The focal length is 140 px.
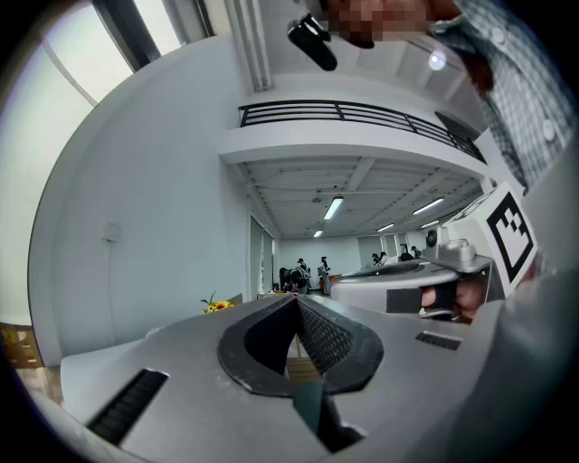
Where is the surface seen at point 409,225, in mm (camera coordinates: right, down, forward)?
(4426, -209, 4251)

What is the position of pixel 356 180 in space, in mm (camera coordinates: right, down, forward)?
(1175, -924, 2270)

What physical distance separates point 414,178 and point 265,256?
14.819ft

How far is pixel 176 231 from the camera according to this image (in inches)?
31.81

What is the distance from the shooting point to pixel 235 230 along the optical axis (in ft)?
6.121

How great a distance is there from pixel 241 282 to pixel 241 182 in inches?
60.88

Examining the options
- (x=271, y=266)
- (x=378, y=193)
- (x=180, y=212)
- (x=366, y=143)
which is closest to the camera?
(x=180, y=212)

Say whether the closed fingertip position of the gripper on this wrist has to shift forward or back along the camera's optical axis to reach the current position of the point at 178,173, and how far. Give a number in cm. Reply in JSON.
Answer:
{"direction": "forward", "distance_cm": 69.6}

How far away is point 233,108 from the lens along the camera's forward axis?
1.649m

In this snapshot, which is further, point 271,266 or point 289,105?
point 271,266

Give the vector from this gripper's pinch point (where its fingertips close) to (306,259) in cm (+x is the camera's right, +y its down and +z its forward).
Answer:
(50.6, 100.1, 479.8)

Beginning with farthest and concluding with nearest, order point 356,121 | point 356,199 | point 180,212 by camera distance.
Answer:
point 356,199 > point 356,121 > point 180,212

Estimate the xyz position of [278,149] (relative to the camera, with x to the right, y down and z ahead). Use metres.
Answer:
(-0.160, -0.935, 1.428)

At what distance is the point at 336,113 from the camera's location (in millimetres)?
1694

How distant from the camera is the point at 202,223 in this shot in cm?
111.7

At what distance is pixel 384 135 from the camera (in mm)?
1373

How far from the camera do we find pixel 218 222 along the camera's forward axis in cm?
140.6

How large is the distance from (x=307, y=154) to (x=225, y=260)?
1599 mm

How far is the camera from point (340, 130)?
4.560 ft

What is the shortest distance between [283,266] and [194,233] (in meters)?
4.133

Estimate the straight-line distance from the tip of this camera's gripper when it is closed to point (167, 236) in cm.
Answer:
102.8

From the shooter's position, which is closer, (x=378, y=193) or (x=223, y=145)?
(x=223, y=145)

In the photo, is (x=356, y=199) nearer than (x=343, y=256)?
Yes

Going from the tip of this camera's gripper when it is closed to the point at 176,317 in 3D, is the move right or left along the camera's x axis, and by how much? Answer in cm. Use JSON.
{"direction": "left", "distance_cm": 79.2}

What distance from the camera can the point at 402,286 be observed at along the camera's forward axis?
0.255 feet

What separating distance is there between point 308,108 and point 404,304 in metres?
2.654

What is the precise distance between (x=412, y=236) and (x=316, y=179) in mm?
4685
